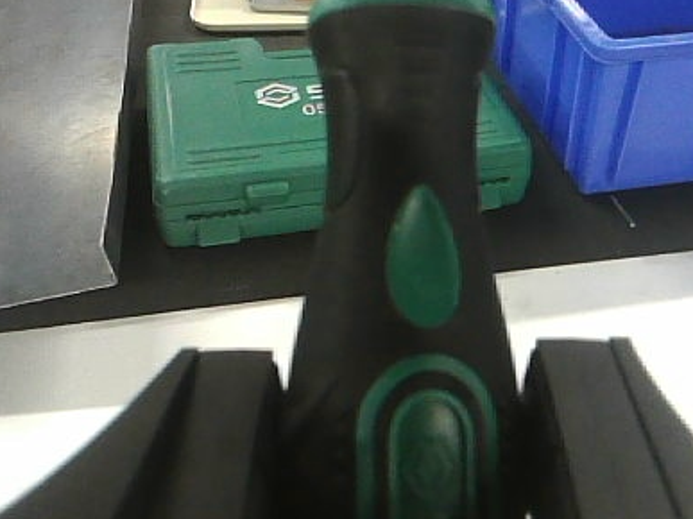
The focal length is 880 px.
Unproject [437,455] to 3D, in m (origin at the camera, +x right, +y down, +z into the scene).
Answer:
(0.010, 0.022, 0.103)

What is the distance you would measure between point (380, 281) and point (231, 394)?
2.2 cm

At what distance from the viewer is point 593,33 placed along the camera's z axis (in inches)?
29.41

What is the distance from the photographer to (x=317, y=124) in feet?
2.67

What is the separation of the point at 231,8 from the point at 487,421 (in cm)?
110.9

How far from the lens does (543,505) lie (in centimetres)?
10.1

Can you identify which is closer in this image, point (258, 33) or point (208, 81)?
point (208, 81)

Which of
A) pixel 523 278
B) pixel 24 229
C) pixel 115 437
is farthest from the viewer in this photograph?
pixel 523 278

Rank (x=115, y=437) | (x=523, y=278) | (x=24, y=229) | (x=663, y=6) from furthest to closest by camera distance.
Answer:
(x=663, y=6) → (x=523, y=278) → (x=24, y=229) → (x=115, y=437)

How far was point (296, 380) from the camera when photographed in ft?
0.36

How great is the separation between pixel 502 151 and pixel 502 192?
4.5cm

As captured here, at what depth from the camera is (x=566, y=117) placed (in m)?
0.85

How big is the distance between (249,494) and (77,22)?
3.486 feet

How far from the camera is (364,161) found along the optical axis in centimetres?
11.0

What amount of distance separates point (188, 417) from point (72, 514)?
0.02 metres

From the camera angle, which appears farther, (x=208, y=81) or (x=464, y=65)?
(x=208, y=81)

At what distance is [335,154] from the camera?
0.12 metres

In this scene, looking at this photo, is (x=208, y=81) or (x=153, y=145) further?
(x=208, y=81)

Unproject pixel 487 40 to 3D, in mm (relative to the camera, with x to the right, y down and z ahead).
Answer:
(19, -30, 119)

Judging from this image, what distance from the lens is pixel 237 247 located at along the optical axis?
807 millimetres

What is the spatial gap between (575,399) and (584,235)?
2.538 feet

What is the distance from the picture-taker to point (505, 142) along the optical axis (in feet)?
2.62

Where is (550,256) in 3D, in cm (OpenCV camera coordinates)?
(19.5, -0.2, 83.9)
